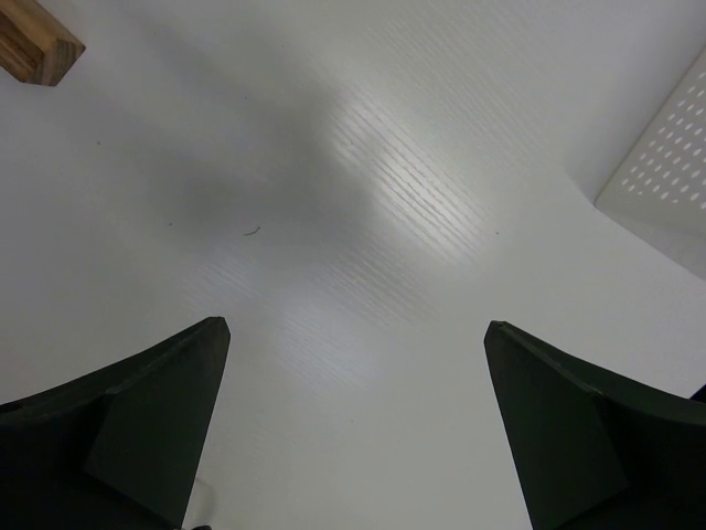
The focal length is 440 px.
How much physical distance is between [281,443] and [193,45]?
0.277m

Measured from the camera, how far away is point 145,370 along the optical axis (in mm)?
96

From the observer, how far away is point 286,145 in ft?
0.860

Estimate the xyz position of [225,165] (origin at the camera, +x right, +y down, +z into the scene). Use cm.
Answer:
(-8.2, -6.4, 26.3)

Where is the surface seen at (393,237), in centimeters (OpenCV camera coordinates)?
(2.1, -2.1, 28.8)

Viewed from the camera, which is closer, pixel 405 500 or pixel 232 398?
pixel 232 398

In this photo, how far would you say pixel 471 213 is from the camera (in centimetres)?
28.8

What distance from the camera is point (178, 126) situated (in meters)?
0.253

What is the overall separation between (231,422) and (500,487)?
0.768 ft

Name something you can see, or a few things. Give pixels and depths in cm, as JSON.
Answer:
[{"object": "tan block", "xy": [33, 44], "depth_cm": 20.9}, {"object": "white perforated panel", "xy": [662, 166], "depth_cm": 25.3}]

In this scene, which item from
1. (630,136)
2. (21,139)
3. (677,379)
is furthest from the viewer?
(677,379)

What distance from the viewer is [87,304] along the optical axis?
0.283 meters

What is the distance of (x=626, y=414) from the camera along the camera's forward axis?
7.1 centimetres

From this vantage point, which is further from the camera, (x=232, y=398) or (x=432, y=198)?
(x=232, y=398)

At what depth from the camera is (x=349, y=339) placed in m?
0.310

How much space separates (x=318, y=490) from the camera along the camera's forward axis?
35.3 cm

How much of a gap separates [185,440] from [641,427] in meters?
0.104

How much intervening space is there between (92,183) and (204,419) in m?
0.199
